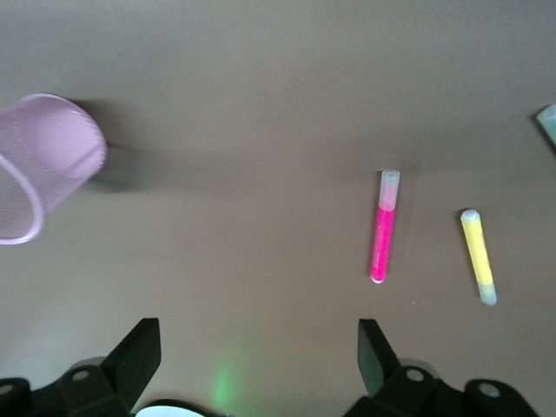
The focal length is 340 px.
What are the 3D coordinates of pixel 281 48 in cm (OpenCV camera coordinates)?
(0.1, -12.4, 25.3)

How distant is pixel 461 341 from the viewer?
428 millimetres

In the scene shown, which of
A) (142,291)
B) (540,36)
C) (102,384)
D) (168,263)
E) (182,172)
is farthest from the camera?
(142,291)

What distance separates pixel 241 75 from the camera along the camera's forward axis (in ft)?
0.874

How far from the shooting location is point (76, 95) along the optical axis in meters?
0.285

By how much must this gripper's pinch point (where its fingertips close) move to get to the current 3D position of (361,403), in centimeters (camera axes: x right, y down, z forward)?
(3.1, -1.3, -7.9)

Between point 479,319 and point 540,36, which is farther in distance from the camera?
point 479,319

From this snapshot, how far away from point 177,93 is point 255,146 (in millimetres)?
78

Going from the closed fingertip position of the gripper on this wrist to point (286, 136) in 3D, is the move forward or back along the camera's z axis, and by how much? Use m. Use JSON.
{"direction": "forward", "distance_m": 0.129}

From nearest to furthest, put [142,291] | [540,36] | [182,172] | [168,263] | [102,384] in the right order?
[102,384], [540,36], [182,172], [168,263], [142,291]

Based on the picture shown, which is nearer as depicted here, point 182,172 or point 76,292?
point 182,172

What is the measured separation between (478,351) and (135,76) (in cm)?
50.5

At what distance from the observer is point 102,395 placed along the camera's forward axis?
9.0cm

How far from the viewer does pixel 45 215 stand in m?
0.241

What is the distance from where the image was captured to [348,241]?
352mm

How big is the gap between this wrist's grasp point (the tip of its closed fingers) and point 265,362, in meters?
0.358

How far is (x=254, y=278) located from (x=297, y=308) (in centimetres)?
7.1

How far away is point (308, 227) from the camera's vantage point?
34.6cm

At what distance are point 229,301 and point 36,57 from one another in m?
0.309

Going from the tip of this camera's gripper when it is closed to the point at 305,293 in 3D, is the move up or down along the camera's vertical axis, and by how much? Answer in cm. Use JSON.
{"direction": "down", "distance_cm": 3.4}

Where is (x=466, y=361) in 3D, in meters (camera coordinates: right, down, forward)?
(0.251, 0.202, 0.451)

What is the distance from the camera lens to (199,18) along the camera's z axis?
246 millimetres

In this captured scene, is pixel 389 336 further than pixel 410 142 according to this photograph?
Yes

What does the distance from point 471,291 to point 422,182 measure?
0.162 metres

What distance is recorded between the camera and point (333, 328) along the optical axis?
432 mm

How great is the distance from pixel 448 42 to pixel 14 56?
1.113 feet

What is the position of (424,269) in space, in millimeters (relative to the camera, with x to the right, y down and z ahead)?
(157, 63, 367)
